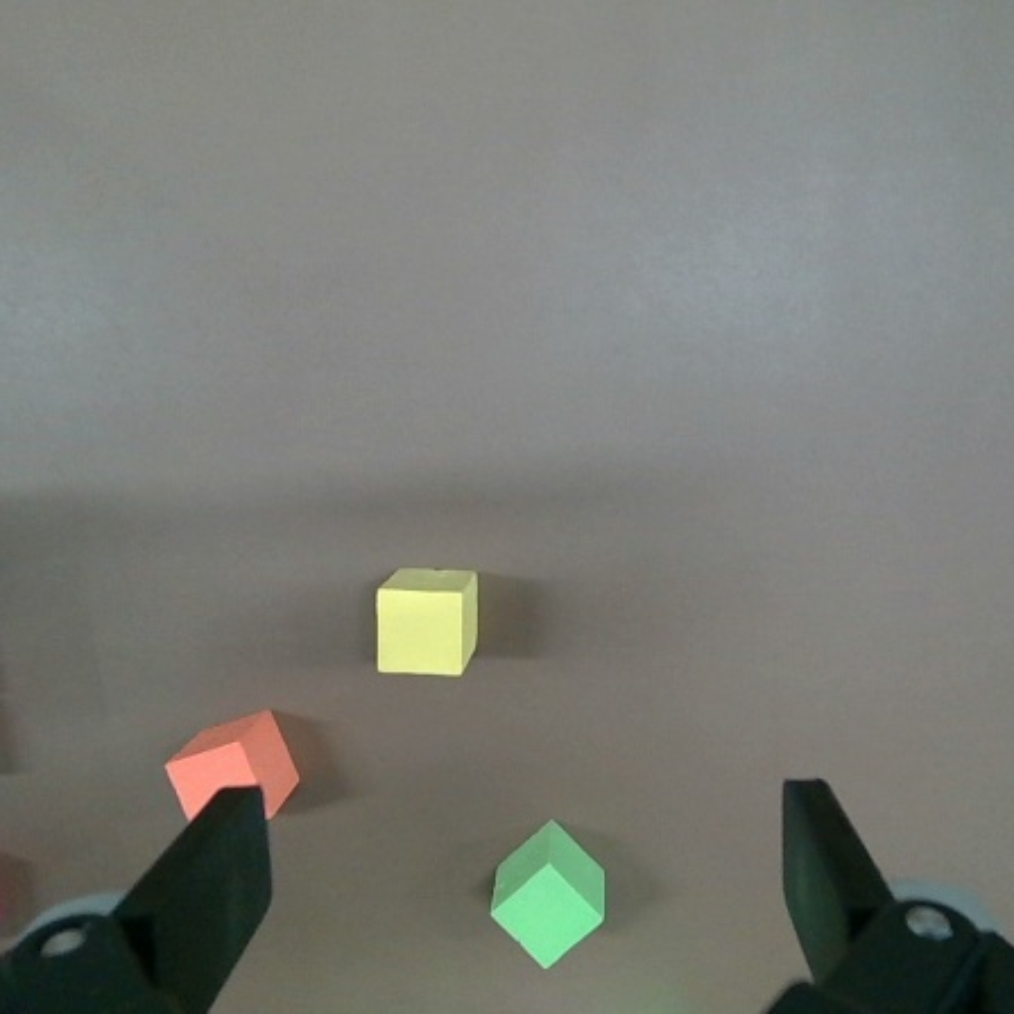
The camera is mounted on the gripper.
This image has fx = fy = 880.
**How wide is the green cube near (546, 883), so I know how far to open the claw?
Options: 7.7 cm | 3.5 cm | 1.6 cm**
7.7 cm

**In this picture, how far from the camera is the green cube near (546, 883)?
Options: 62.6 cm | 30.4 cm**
62.6 cm

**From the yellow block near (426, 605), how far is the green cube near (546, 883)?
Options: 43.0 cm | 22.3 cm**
22.3 cm

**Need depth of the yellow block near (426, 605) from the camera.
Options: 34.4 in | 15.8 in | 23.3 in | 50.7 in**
23.3 in

